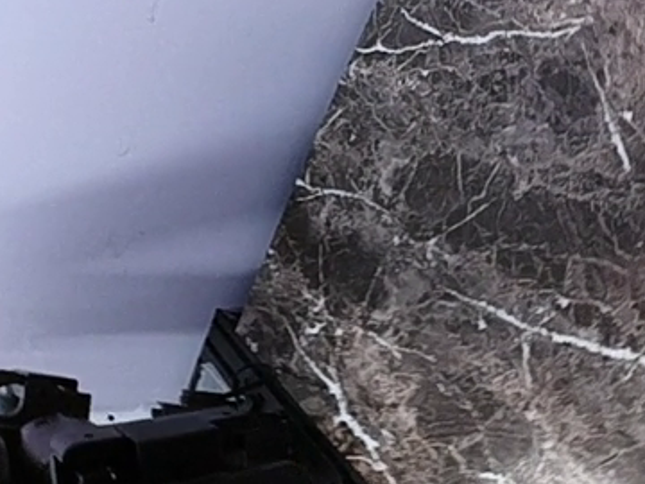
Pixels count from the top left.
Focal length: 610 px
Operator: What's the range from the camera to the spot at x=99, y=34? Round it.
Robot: 57 centimetres
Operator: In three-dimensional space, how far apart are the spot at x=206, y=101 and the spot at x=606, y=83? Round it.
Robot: 42 centimetres
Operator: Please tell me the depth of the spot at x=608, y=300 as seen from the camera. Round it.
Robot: 37 centimetres
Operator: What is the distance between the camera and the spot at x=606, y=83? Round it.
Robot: 40 centimetres
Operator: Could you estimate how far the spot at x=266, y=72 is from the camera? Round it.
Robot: 67 centimetres
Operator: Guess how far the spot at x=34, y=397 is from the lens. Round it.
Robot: 26 centimetres
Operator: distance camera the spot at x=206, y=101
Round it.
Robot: 65 centimetres
